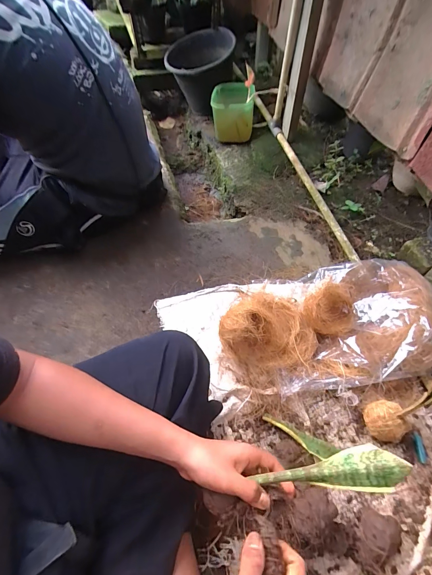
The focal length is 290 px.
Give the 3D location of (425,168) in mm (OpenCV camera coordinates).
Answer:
(456, -260, 631)

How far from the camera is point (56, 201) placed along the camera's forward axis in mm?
740

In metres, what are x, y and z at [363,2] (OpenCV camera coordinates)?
(0.367, -0.710, 0.720)

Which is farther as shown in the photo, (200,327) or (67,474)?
(200,327)

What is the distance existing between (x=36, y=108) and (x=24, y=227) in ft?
1.01

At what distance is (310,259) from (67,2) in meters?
0.77

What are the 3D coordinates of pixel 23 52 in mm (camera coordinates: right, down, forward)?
(-324, -397, 488)

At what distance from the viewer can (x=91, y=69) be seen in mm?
561

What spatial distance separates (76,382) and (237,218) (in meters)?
0.76

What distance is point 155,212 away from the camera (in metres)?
0.90

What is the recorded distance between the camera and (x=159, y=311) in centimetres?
76.1

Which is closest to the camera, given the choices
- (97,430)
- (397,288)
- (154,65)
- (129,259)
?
(97,430)

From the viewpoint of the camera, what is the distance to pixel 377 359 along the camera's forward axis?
60.9cm

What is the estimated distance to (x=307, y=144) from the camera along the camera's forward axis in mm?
1054

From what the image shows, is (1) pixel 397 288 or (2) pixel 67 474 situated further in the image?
(1) pixel 397 288

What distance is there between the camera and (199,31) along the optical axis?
115.8 cm

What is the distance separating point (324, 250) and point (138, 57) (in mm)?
1014

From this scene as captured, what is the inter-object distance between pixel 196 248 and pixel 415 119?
0.60 meters

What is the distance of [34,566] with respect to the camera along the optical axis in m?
0.31

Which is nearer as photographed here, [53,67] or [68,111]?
[53,67]

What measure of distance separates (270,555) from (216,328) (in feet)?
1.49

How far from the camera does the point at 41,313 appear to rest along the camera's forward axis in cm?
77.2

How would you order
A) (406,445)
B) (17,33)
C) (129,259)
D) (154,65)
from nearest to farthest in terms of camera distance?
1. (17,33)
2. (406,445)
3. (129,259)
4. (154,65)
